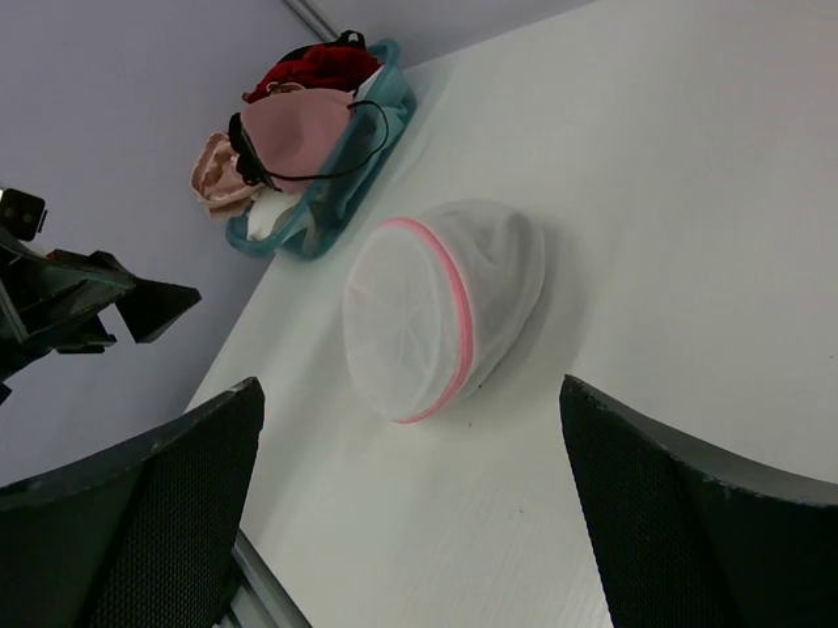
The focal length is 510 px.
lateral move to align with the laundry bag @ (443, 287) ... 2.1 centimeters right
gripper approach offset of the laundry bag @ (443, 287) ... 15.8 centimeters
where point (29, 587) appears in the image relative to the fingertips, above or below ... below
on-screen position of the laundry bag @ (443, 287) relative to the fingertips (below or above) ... above
